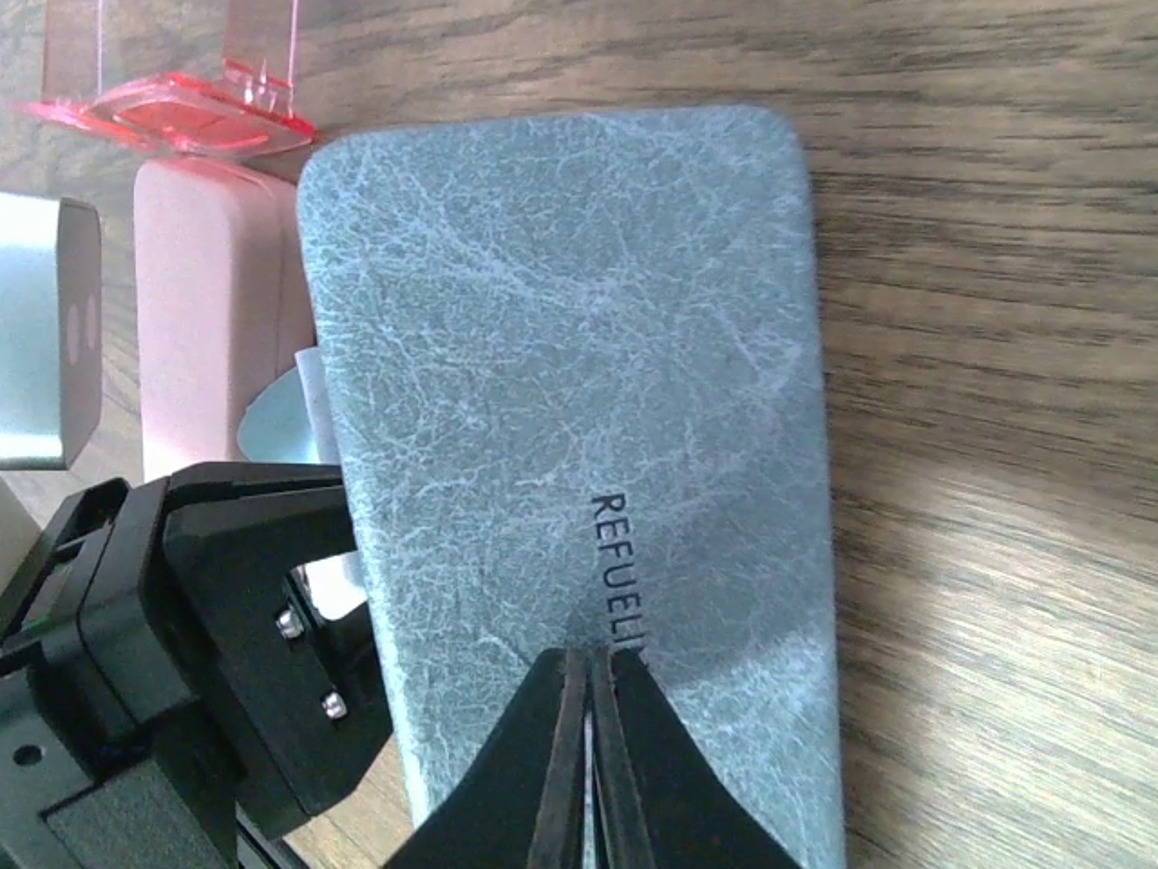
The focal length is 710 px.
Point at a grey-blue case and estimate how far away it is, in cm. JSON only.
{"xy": [569, 334], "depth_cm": 9.1}
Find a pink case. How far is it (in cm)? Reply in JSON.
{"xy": [223, 299], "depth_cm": 20.5}
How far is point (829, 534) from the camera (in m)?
0.11
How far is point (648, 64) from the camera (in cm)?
13.9
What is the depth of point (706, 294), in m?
0.09
